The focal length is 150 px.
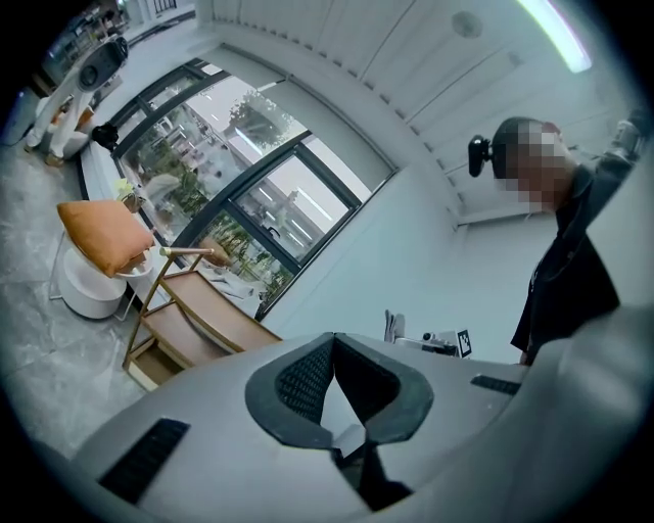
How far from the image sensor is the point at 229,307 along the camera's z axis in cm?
67.1

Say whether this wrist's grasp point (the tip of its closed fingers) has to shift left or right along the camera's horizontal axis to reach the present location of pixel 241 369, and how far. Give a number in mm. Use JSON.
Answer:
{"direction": "left", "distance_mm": 49}

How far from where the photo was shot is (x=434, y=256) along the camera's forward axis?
1.409 metres

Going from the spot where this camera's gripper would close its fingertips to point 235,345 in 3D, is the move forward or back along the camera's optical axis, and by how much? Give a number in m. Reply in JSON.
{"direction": "forward", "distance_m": 0.351}

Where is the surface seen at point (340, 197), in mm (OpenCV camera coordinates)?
(105, -586, 1415)

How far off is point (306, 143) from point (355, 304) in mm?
1557

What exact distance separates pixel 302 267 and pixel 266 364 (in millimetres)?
1213

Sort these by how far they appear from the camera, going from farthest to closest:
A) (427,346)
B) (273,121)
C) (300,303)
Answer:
1. (273,121)
2. (300,303)
3. (427,346)

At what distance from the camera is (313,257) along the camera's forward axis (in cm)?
126.4

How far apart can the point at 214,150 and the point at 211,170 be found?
9.02 inches

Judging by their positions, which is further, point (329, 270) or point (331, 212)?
point (331, 212)

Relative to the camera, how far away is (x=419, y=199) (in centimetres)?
137.6

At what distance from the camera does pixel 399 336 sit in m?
0.233

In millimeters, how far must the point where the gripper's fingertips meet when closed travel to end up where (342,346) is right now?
19

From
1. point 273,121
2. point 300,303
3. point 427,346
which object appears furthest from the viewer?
point 273,121

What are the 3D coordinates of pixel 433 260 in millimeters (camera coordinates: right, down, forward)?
(1059, 22, 1402)

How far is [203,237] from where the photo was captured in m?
1.170

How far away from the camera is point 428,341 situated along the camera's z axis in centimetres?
27.2

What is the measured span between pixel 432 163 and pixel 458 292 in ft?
4.457

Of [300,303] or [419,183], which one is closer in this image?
[300,303]

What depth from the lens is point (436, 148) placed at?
50.00 inches

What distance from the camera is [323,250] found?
1258 millimetres

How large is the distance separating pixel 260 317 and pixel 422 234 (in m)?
1.632

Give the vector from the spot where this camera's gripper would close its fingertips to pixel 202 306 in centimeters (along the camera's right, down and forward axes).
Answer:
(-52.4, 14.3, 39.9)

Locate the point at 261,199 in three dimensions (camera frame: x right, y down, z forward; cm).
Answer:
(-59.1, -51.0, 121.8)

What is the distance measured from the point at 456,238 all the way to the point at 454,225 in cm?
18.5

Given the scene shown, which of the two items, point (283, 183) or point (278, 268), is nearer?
point (283, 183)
